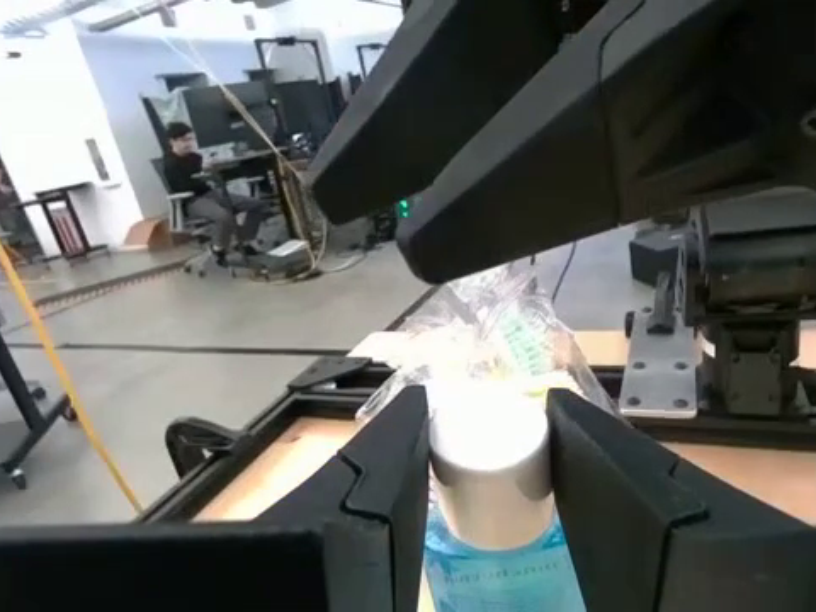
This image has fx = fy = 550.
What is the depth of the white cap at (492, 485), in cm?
10.3
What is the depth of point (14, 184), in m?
5.386
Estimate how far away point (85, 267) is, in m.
5.424
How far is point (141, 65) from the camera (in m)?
5.301
